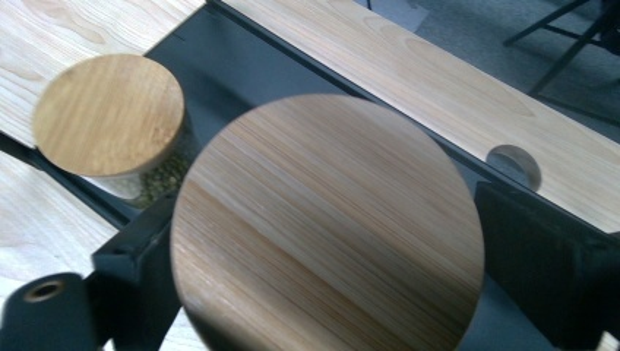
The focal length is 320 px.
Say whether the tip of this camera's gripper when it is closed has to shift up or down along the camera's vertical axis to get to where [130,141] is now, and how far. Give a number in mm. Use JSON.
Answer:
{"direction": "up", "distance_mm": 26}

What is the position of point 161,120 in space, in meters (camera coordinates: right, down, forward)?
(-0.087, -0.032, 0.186)

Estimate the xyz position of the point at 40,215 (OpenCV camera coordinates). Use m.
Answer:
(-0.210, 0.031, 0.246)

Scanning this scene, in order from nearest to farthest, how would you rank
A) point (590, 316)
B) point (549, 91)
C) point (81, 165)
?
point (590, 316)
point (81, 165)
point (549, 91)

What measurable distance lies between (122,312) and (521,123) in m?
0.361

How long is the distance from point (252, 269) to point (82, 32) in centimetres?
37.0

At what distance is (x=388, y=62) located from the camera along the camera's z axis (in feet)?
1.084

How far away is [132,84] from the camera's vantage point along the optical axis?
19.4cm

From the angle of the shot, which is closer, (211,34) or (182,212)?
(182,212)

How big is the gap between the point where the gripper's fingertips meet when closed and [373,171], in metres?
0.035

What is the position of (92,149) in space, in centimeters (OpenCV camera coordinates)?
(-12.1, -1.4, 17.6)

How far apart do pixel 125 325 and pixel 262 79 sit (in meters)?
0.279

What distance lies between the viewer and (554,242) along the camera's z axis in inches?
2.65

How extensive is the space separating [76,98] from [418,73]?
0.294m

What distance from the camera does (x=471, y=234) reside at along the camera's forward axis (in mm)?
73

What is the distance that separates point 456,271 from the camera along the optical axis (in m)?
0.070

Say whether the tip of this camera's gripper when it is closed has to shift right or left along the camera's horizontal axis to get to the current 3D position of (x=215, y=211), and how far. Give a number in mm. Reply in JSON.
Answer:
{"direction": "left", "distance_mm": 30}

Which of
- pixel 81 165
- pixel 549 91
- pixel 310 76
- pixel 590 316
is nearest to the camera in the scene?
pixel 590 316

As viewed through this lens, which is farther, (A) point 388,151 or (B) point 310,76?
(B) point 310,76

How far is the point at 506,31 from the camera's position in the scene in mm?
1313

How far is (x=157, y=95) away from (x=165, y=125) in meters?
0.022

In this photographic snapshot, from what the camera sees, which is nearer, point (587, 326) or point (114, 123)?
point (587, 326)

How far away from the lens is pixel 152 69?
0.650 ft

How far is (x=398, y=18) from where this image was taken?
1298 millimetres

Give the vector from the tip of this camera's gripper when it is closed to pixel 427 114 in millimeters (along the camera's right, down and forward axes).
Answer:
(106, -66, 196)

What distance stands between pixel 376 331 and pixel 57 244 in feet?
0.880

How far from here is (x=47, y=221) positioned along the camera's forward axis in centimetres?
24.4
